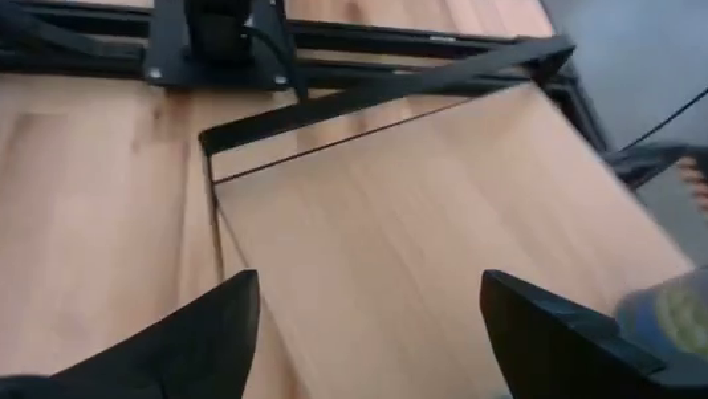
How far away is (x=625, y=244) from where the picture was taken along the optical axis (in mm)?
212

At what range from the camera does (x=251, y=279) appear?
0.098 m

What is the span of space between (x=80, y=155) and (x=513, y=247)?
326mm

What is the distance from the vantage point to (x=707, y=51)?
2.231 m

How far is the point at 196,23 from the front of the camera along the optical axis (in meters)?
0.344

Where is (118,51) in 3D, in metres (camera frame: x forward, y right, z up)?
(0.366, -0.204, 0.129)

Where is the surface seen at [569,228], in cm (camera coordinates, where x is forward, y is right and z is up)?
(20.9, 10.3, -1.4)

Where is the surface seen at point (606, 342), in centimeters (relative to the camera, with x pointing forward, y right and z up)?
(6.8, 4.0, -2.2)

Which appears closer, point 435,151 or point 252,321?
point 252,321

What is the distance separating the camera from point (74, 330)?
271 millimetres

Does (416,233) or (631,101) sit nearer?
(416,233)

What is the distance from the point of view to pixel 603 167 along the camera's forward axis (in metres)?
0.236

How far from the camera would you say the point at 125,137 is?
35.0 centimetres

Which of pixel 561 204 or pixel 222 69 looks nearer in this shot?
pixel 561 204

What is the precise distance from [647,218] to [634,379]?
0.199 metres

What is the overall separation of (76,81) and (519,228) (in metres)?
0.378

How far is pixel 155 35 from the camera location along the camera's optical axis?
0.378m

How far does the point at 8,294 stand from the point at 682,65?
2683 mm

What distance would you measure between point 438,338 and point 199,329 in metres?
0.119

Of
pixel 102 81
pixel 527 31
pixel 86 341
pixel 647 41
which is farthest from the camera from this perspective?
pixel 647 41

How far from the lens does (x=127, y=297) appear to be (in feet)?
0.947

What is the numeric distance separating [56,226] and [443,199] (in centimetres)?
27.8

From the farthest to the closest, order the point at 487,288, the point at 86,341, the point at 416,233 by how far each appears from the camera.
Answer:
the point at 86,341 > the point at 416,233 > the point at 487,288
